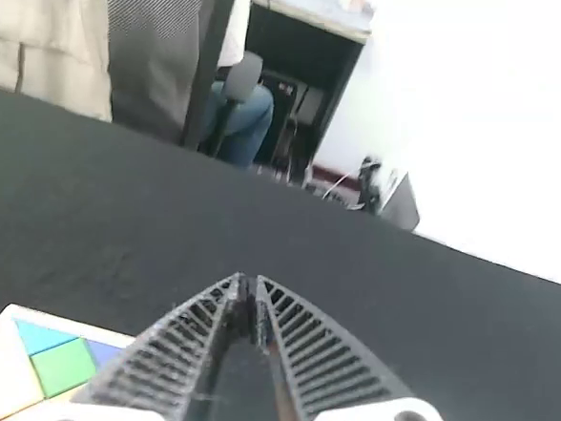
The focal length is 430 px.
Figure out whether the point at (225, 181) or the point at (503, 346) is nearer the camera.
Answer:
point at (503, 346)
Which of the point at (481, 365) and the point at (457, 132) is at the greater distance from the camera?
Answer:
point at (457, 132)
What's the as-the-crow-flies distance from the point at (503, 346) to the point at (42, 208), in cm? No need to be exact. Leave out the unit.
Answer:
47
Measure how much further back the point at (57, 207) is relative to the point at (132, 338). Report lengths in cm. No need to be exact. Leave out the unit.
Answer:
8
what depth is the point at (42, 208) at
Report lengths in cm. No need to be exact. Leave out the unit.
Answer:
40
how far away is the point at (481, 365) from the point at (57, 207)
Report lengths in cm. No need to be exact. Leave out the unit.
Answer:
43
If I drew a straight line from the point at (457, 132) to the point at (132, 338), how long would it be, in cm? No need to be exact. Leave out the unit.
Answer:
154
